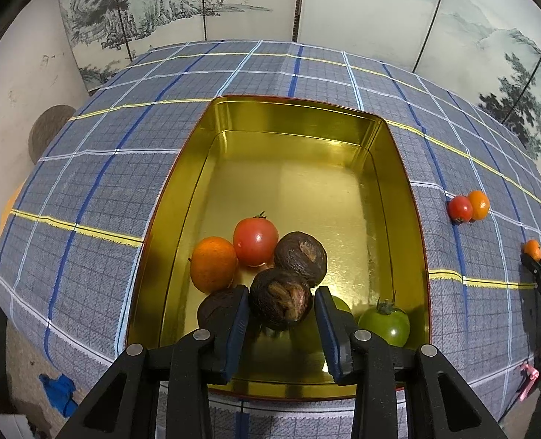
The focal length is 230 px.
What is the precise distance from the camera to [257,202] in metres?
0.194

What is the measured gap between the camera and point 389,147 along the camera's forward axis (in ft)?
0.594

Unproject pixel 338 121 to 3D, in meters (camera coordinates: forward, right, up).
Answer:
(0.211, 0.068, 0.103)

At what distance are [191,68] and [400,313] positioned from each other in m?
0.478

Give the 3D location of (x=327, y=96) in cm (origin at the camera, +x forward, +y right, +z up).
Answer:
(29.4, 8.1, 18.3)

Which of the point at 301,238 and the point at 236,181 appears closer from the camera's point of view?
the point at 301,238

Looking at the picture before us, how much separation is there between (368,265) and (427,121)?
0.306 metres

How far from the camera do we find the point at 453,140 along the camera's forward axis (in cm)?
27.6

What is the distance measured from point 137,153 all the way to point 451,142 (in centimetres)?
45.8

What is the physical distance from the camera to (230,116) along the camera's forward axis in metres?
0.217

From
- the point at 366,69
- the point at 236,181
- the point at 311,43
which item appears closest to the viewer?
the point at 236,181

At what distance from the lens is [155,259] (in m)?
0.131

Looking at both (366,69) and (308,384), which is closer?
(308,384)

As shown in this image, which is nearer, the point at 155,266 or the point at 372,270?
the point at 155,266

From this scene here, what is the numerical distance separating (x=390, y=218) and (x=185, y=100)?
0.304m

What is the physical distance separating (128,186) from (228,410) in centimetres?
22.3

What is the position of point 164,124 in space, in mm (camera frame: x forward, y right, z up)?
(253, -137, 124)

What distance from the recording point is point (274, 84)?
0.306m

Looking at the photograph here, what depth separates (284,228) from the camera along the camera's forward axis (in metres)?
0.183

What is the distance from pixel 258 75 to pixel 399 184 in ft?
0.964

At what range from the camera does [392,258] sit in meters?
0.165

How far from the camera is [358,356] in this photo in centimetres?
6.5

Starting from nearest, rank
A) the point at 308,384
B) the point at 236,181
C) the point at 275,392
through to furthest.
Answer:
the point at 275,392 < the point at 308,384 < the point at 236,181
